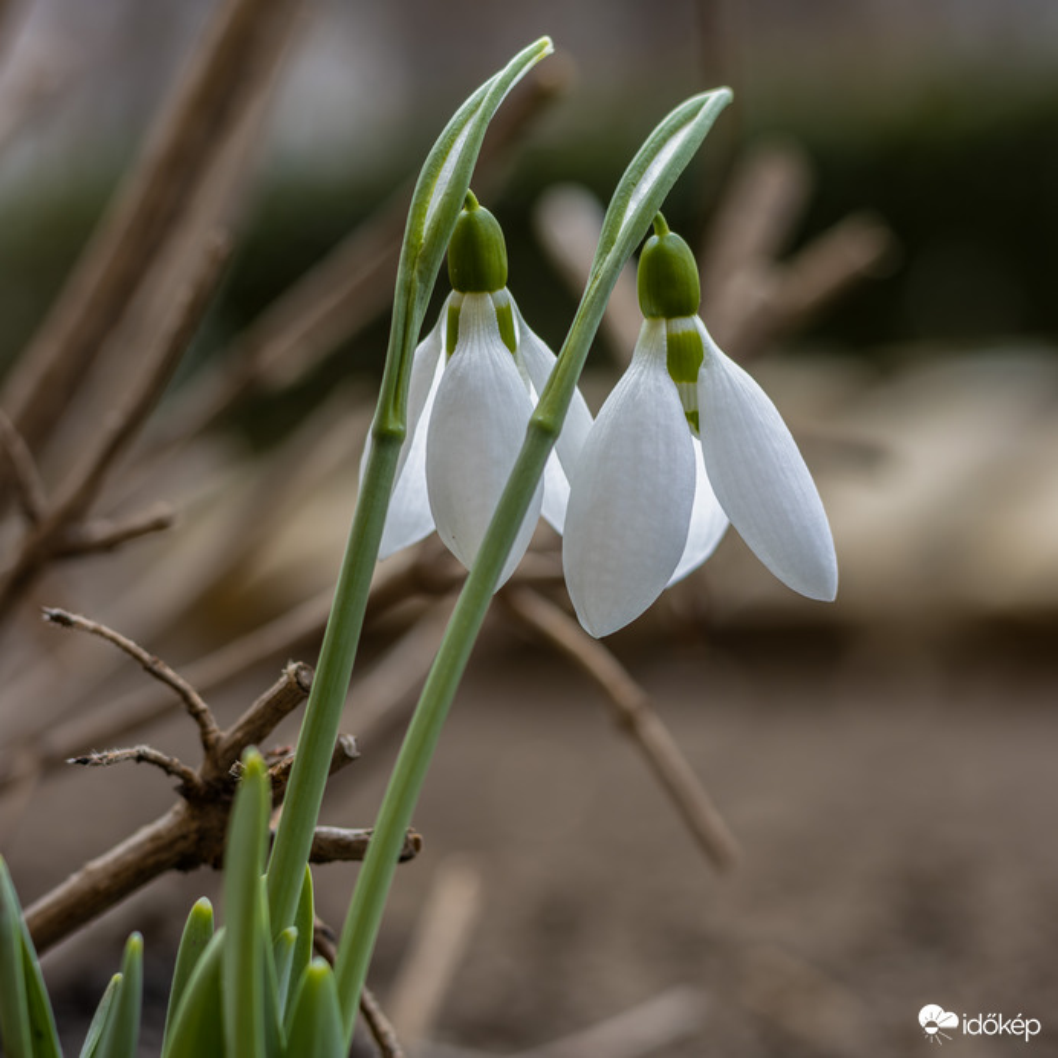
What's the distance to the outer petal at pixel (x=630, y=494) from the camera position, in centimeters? 13.1 cm
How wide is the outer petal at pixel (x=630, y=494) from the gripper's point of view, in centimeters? 0.8 cm
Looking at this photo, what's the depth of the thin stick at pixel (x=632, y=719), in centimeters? 21.5 cm
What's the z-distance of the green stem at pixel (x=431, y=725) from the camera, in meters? 0.126 m
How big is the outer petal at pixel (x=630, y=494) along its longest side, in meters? 0.022 m
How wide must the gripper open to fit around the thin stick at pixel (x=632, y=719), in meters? 0.004 m
